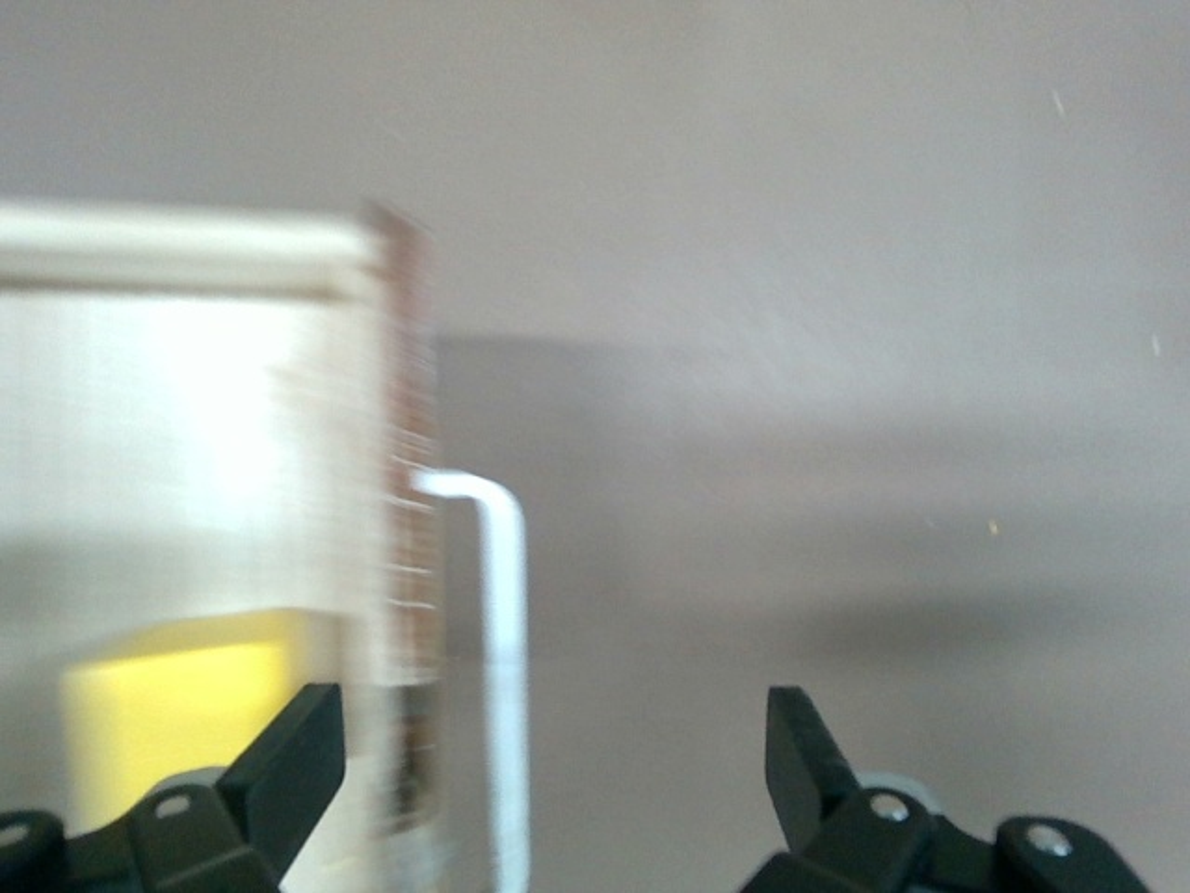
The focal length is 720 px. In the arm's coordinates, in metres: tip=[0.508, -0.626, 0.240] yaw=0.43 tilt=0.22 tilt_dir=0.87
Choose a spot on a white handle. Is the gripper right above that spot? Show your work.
White handle: pixel (502, 521)
Going straight down, the gripper lands at: (497, 569)
Offset right in the image ≈ 0.003 m
Offset up in the image ≈ 0.026 m
Image right, in the arm's axes = (cos(yaw), sin(yaw)) = (cos(0.43), sin(0.43)) = (0.909, 0.417)
Image up, in the arm's axes = (-sin(yaw), cos(yaw)) = (-0.417, 0.909)
Move = offset right · image right + offset up · image up = 0.003 · (0.909, 0.417) + 0.026 · (-0.417, 0.909) = (-0.008, 0.025) m
Goal = tip + move = (0.508, -0.626) + (-0.008, 0.025) = (0.500, -0.601) m
Distance to move = √((-0.008)² + 0.025²) = 0.026 m
Lined up (within 0.02 m)? 0.026 ≥ 0.02, so no
